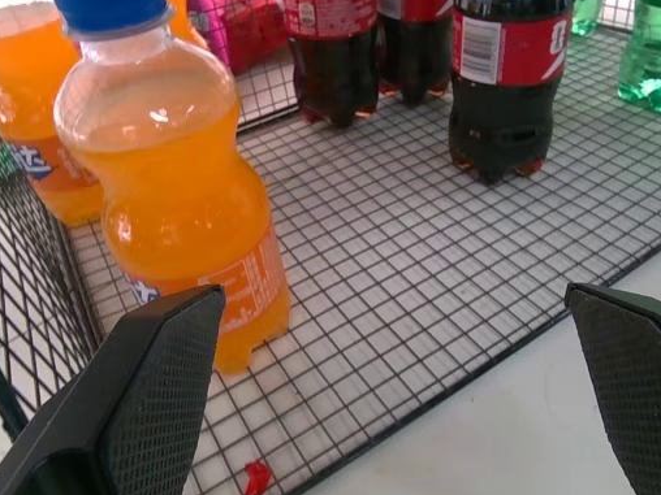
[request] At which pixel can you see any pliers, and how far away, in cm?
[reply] no pliers visible
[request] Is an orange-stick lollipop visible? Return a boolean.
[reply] false
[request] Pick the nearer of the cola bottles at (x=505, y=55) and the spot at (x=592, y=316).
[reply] the spot at (x=592, y=316)
